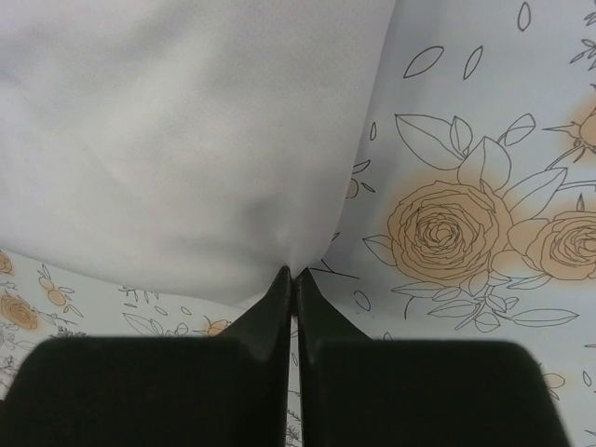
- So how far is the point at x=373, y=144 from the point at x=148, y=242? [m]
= 0.099
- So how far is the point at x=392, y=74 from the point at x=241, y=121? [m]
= 0.049
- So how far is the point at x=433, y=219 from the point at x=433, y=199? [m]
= 0.007
